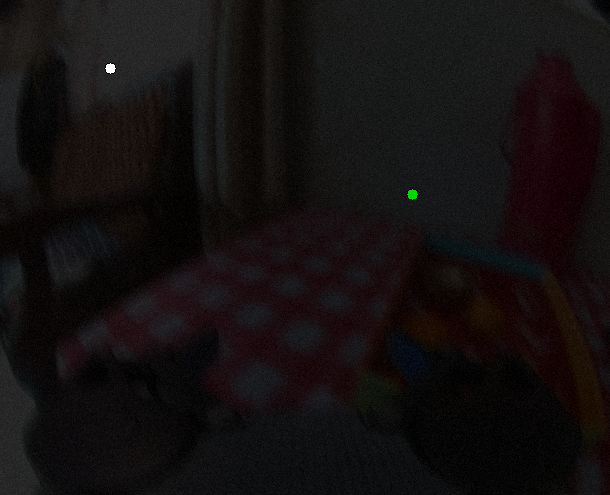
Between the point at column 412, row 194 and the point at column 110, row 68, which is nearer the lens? Between the point at column 110, row 68 and the point at column 412, row 194, the one closer to the camera is the point at column 412, row 194.
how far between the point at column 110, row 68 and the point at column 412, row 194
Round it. The vector from the point at column 110, row 68 to the point at column 412, row 194 has a length of 173 centimeters.
